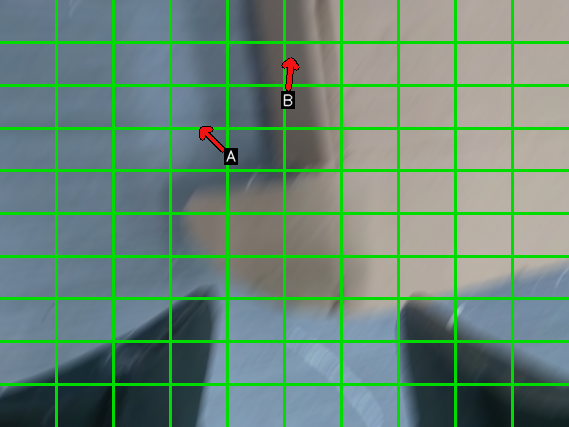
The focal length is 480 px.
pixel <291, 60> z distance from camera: 17.1 centimetres
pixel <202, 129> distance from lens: 20.6 centimetres
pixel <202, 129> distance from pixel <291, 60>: 5.4 centimetres
